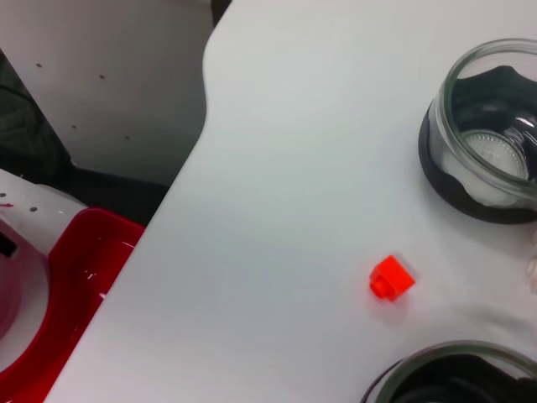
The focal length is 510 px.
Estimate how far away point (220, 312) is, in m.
0.218
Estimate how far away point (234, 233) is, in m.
0.234
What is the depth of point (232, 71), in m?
0.272
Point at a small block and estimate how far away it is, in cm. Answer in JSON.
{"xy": [390, 279], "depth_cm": 21.3}
